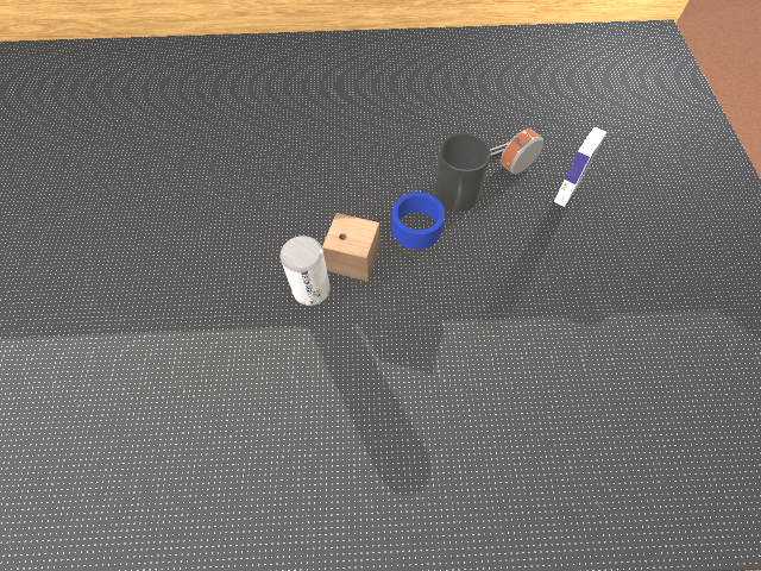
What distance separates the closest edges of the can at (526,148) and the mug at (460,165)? 5.7 centimetres
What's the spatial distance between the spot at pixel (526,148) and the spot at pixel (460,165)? 12.5 centimetres
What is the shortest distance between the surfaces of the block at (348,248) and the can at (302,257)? 1.2 centimetres
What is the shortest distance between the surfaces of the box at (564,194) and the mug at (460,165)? 14.4 centimetres
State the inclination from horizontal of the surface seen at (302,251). 0 deg
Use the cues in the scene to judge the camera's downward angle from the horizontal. 61 deg
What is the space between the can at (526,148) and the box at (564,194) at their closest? 7.3 centimetres
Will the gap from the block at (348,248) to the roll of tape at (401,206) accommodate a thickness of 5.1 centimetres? No
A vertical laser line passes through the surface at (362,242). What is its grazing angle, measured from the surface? 90 deg
